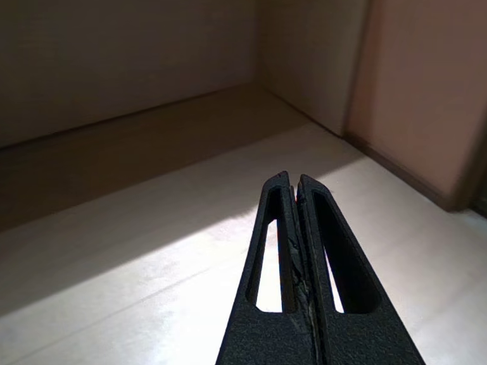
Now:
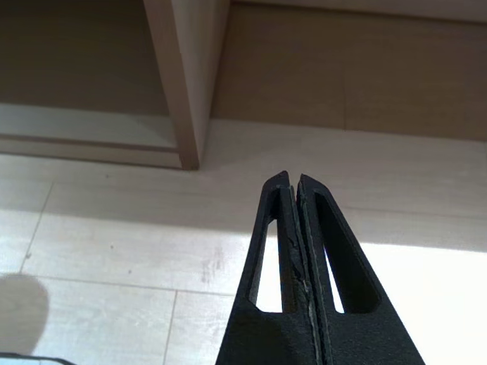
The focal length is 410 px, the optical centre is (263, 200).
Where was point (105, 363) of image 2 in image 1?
out of view
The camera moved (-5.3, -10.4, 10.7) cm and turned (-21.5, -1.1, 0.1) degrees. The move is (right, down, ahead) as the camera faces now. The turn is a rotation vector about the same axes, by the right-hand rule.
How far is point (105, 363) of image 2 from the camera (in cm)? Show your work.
Same point in image 1: out of view, so can't triangulate
Depth ≈ 67.3 cm
